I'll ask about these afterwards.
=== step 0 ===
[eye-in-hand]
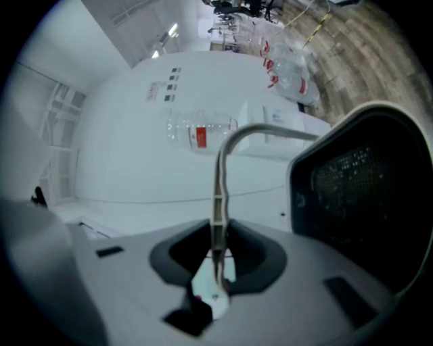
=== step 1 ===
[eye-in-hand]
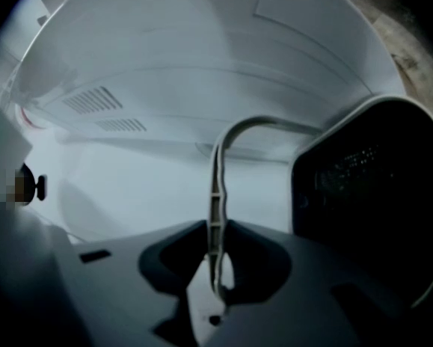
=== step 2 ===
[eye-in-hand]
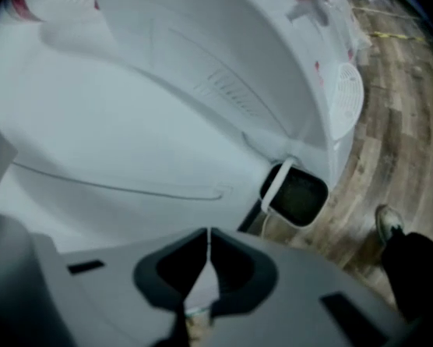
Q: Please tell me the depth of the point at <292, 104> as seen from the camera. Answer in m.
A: 0.148 metres
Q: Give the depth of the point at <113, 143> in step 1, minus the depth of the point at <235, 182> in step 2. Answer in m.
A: -0.222 metres
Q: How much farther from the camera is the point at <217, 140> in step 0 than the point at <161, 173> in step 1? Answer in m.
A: 0.373 metres
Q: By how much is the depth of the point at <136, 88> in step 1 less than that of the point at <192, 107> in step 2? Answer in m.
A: 0.206 metres
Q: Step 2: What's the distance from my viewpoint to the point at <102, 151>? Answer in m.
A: 0.229 metres
